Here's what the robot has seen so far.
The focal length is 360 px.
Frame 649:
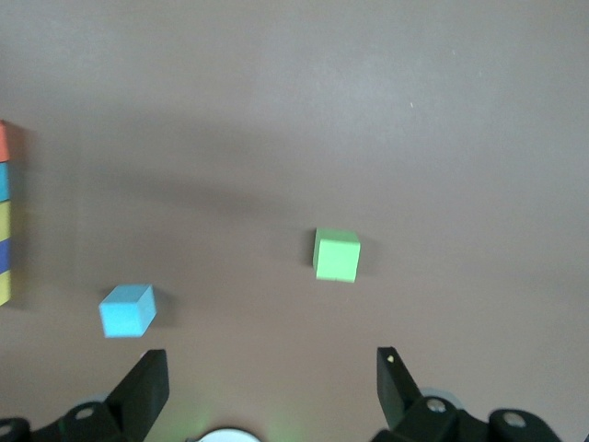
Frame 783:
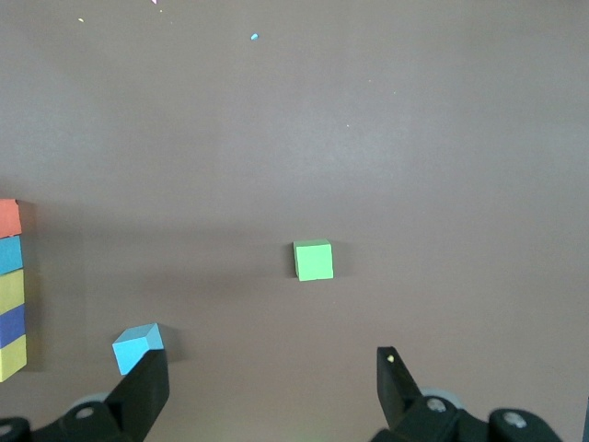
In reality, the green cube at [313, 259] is 64 millimetres wide.
